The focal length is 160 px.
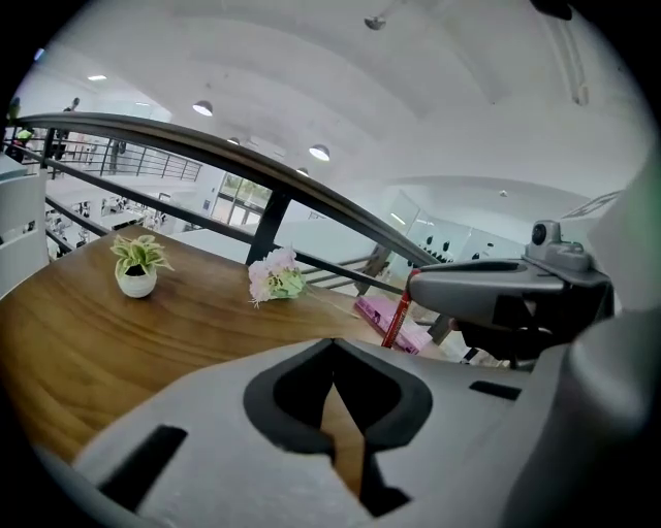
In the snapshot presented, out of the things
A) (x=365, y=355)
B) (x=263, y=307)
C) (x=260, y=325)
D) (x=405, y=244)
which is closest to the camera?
(x=365, y=355)

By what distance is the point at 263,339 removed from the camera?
21.7cm

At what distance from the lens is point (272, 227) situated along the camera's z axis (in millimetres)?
444

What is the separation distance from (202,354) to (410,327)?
508 millimetres

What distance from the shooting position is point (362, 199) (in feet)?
11.784

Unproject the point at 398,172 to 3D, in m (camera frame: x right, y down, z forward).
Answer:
(1.254, -1.609, 2.456)

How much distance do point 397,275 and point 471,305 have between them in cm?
410.0

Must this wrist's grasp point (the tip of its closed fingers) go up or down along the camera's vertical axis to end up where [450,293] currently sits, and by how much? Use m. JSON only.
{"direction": "up", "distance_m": 0.033}

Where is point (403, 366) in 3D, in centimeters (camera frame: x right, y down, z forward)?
(3.4, 4.8, 5.9)

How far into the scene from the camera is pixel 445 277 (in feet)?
0.284

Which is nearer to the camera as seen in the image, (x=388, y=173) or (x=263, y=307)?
(x=263, y=307)

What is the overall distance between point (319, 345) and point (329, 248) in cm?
202.8

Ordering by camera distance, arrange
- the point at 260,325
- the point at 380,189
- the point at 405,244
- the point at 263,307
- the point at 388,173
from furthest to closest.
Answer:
the point at 380,189 > the point at 388,173 > the point at 405,244 > the point at 263,307 > the point at 260,325

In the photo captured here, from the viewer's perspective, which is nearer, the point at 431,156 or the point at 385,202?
the point at 431,156

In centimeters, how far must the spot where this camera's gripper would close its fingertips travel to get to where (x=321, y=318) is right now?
24.8

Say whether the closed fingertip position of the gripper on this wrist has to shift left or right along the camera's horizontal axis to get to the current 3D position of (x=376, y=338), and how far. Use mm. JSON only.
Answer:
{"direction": "right", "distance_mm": 112}

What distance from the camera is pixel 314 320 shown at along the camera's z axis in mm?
325

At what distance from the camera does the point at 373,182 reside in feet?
10.461

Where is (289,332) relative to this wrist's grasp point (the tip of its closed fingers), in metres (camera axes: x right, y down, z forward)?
(-0.078, 0.074, 0.148)

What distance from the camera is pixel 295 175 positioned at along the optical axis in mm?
397

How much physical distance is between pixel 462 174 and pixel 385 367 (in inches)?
91.21

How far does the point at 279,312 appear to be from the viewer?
292mm

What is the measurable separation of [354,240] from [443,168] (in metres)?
1.628

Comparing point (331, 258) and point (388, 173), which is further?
point (388, 173)

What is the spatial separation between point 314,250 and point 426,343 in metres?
1.750

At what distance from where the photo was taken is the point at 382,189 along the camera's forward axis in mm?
3152

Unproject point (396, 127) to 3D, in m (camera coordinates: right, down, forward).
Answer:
(1.444, -2.891, 2.566)
